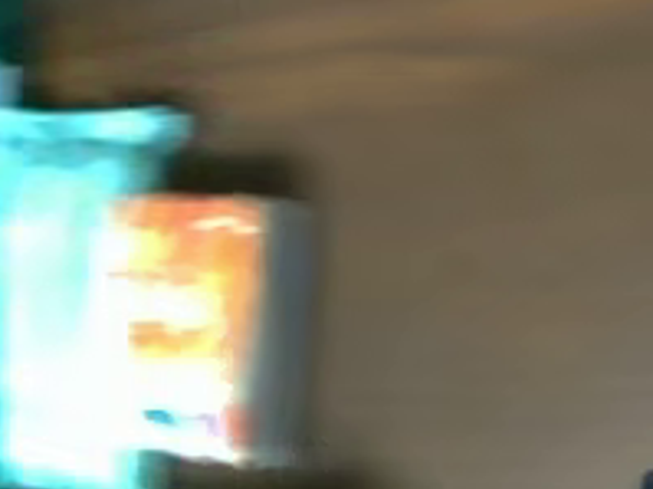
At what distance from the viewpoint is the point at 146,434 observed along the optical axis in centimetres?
30.5

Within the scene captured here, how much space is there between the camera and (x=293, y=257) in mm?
306

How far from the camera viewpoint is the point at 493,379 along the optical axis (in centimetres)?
27.1

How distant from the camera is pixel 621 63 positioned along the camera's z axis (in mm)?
255

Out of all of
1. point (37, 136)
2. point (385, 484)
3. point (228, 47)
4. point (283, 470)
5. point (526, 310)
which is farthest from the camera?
point (37, 136)

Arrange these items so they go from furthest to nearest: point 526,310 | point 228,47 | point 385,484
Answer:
point 228,47, point 385,484, point 526,310

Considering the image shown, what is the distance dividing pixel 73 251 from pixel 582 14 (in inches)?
6.76

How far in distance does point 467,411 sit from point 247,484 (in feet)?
0.256

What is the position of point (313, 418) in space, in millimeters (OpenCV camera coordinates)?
(-4, 49, 305)

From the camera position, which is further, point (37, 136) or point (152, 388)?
point (37, 136)

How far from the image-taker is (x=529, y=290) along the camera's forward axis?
10.50 inches

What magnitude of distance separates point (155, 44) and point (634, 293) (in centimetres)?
18.1

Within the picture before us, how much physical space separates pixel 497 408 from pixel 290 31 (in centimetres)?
12.6

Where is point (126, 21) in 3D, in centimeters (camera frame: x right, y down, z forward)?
(-7.0, -7.8, 36.3)

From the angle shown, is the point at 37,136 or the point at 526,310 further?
the point at 37,136

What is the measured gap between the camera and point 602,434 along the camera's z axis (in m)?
0.255

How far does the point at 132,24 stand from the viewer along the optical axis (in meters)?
0.361

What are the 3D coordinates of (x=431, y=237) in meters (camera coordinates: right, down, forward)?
(0.027, -0.002, 0.284)

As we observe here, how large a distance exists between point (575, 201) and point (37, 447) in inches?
7.88

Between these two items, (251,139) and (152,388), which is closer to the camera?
(152,388)

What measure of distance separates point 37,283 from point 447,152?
0.148 metres

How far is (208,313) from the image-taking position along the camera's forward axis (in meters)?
0.293

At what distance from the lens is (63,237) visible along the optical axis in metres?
0.339
